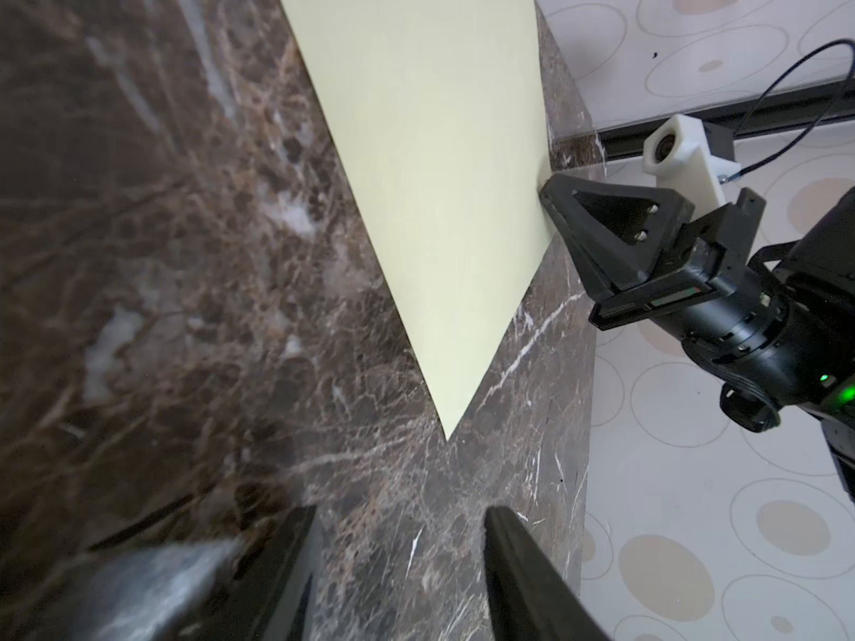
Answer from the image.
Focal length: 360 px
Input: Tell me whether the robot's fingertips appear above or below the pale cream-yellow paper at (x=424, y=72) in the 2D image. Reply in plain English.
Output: The robot's fingertips appear below the pale cream-yellow paper at (x=424, y=72) in the 2D image.
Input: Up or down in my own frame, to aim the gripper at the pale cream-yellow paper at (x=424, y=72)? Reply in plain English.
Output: To aim directly at the pale cream-yellow paper at (x=424, y=72), the end effector must shift, in its own frame, up.
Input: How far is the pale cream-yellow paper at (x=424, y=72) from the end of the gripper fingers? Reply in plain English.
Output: The Euclidean distance from the gripper fingertips to the pale cream-yellow paper at (x=424, y=72) is 13.9 cm.
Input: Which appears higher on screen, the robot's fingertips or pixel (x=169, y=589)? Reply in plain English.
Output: The robot's fingertips are higher in the picture.
